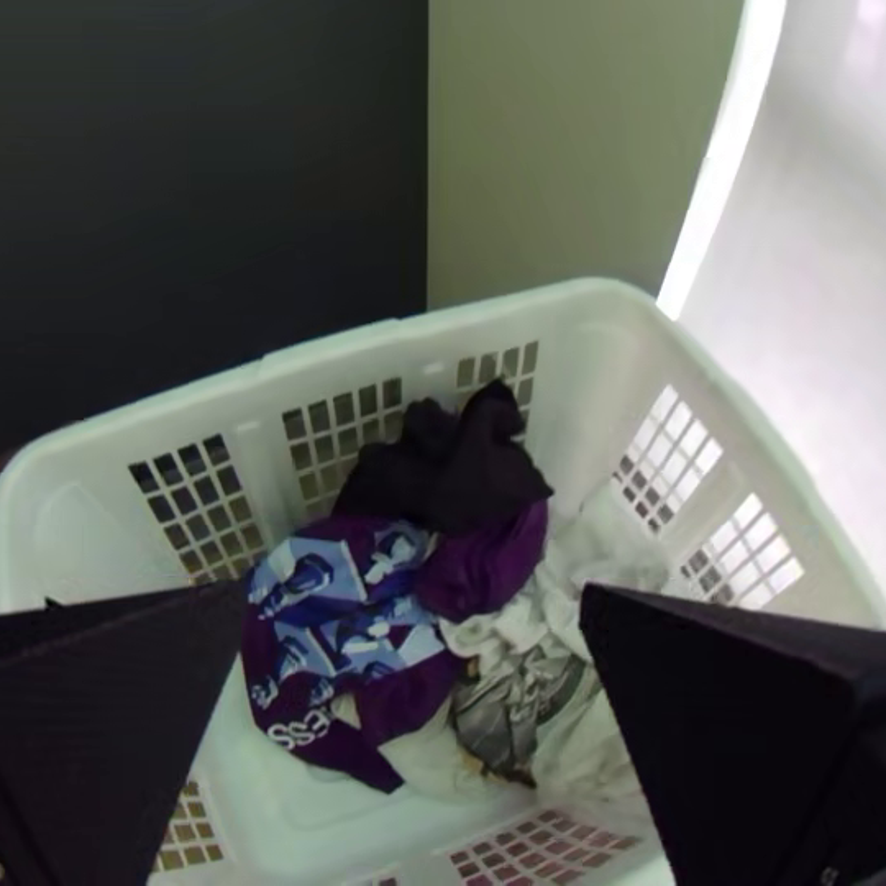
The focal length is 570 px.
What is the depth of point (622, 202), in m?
0.578
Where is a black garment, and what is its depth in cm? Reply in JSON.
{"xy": [453, 478], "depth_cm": 39.3}
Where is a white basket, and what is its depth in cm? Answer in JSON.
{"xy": [148, 499], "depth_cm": 41.4}
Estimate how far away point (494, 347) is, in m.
0.454
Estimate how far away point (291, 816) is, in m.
0.406
